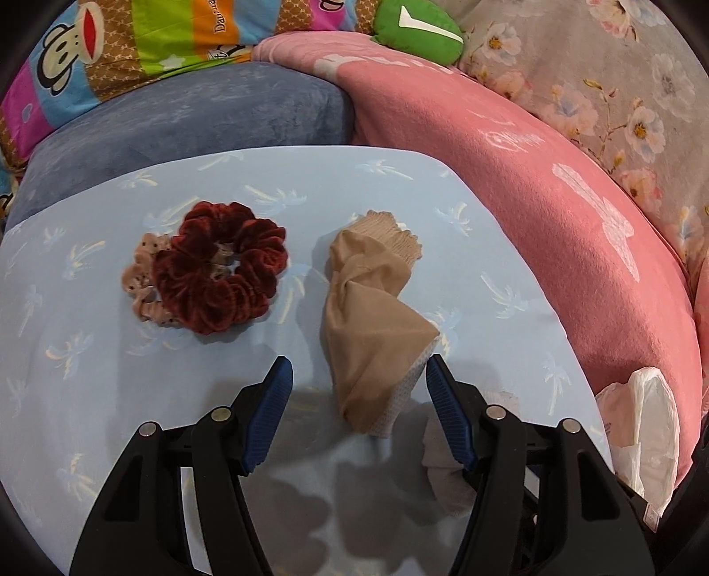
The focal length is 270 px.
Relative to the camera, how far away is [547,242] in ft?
0.97

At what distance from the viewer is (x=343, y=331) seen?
4.57 inches

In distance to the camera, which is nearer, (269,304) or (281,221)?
(269,304)

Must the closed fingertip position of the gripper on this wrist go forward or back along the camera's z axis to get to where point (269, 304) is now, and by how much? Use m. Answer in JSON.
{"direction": "forward", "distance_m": 0.024}

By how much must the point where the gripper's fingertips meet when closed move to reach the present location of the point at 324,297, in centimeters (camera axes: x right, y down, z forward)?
(-2.2, -3.0, 3.6)

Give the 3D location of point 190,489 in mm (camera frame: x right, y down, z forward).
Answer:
(-85, 101, 88)

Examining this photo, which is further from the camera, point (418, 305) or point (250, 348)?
point (418, 305)

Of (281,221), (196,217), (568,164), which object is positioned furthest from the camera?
(568,164)

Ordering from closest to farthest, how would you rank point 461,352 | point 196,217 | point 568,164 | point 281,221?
point 196,217
point 461,352
point 281,221
point 568,164

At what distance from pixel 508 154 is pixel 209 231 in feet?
1.19

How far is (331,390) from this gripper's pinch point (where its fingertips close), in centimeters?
2.5

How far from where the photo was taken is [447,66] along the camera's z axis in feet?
2.42

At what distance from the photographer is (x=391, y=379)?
107 mm

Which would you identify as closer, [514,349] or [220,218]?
[220,218]

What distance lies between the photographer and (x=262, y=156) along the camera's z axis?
0.770 feet

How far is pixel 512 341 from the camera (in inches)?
7.11

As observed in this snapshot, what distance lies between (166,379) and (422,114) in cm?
45.0

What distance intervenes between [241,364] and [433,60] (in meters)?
1.09

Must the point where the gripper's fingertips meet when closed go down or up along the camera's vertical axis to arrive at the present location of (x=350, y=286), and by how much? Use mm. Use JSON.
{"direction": "up", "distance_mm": 36}

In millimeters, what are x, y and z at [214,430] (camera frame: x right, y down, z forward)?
(-43, 42, 65)

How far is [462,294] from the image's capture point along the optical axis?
19.4cm

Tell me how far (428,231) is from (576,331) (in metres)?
0.29

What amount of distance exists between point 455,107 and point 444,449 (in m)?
0.45

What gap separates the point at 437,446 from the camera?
0.388ft

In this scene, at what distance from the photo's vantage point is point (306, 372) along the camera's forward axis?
139 millimetres

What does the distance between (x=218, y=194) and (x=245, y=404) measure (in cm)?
18.2

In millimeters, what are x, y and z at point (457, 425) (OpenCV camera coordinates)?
(31, 43, 75)
